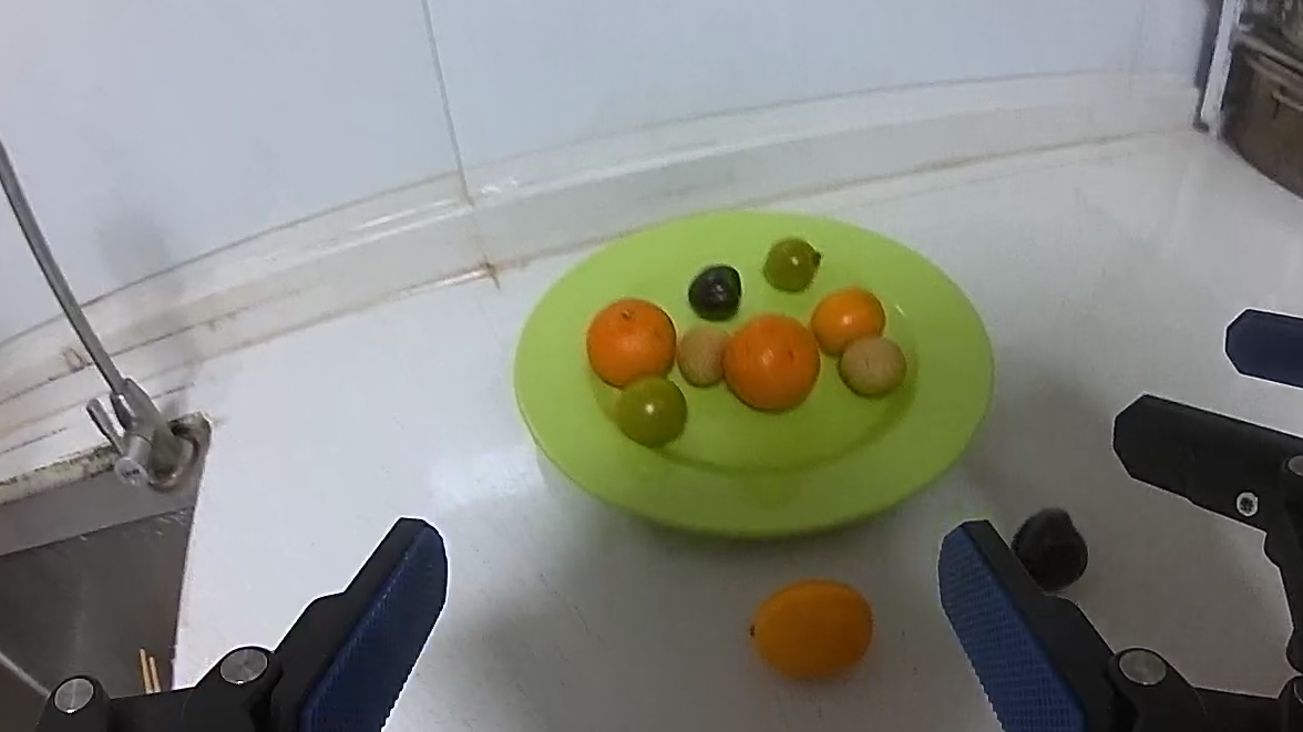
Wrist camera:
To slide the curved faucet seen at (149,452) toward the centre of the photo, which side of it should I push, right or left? Left
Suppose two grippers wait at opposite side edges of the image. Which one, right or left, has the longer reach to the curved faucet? Right
